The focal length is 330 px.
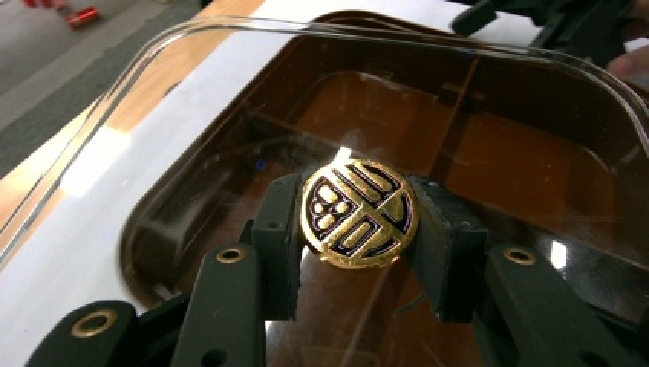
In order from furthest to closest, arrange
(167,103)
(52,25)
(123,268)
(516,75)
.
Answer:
(52,25), (167,103), (516,75), (123,268)

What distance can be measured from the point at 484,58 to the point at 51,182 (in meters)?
0.351

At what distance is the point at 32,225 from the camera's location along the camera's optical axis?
0.787ft

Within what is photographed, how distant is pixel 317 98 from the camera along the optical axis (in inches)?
11.49

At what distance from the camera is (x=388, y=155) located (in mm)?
259

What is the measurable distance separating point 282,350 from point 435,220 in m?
0.147

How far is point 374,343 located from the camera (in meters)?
0.189

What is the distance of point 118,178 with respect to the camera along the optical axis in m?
0.258

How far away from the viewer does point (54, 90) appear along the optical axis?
4.680 feet

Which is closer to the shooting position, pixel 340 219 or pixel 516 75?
pixel 340 219

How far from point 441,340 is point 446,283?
0.447ft

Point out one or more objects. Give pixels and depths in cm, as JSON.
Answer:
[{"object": "round gold knob", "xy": [354, 213], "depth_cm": 9.2}]

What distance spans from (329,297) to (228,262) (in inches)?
5.78

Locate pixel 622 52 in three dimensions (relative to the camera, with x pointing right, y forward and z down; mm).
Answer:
(232, 257, -102)

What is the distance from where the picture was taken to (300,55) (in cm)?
26.5

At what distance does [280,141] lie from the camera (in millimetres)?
231

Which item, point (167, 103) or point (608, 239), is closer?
point (608, 239)

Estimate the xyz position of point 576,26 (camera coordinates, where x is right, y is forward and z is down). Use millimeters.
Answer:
(178, 234, -112)
